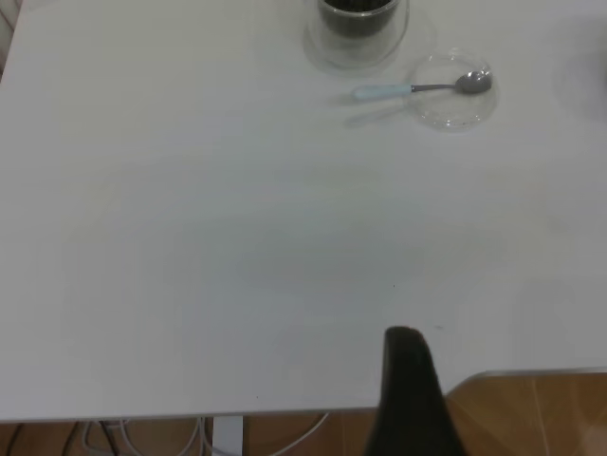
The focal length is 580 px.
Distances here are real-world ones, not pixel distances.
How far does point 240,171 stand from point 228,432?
76.4cm

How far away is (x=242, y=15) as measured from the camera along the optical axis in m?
0.632

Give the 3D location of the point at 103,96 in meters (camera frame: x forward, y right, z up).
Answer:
(0.592, -0.208, 0.140)

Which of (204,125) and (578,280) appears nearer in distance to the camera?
(578,280)

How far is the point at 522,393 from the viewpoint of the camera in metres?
1.253

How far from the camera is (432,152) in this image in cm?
54.9

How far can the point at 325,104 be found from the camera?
1.896 ft

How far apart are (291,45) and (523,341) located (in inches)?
14.58

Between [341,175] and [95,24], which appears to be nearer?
[341,175]

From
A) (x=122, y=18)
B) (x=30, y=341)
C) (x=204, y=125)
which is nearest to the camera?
(x=30, y=341)

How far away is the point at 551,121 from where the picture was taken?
1.831 ft

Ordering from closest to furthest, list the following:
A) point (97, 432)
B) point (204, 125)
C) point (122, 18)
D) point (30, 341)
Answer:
point (30, 341)
point (204, 125)
point (122, 18)
point (97, 432)

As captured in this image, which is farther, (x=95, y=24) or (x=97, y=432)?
(x=97, y=432)

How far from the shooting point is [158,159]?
1.833ft

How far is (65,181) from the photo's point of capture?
0.552 m

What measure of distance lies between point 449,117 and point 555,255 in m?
0.164

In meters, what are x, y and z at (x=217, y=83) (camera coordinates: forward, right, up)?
(0.594, -0.094, 0.155)

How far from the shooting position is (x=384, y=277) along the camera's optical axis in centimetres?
49.8

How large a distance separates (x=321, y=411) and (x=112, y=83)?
389mm

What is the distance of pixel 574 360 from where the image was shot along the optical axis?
46.4 centimetres

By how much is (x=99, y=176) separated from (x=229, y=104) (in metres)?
0.143

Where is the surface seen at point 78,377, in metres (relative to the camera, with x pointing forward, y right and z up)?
(0.474, -0.187, -0.115)

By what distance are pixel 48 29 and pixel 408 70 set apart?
0.387 meters
